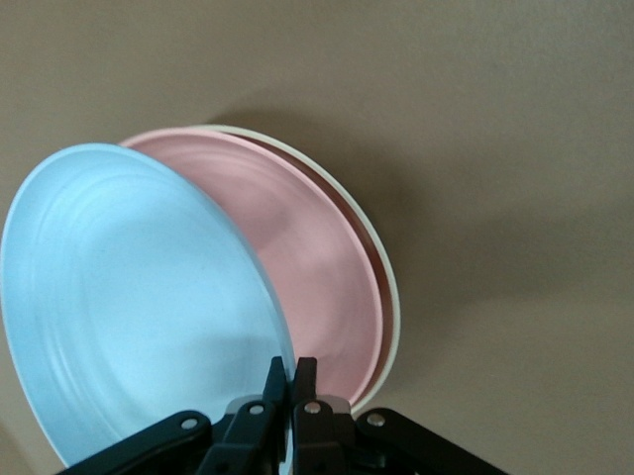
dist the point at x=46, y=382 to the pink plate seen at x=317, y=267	172 mm
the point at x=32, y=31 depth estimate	248 mm
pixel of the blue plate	x=129, y=297
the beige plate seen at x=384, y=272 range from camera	207 mm
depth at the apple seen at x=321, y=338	Apple not found
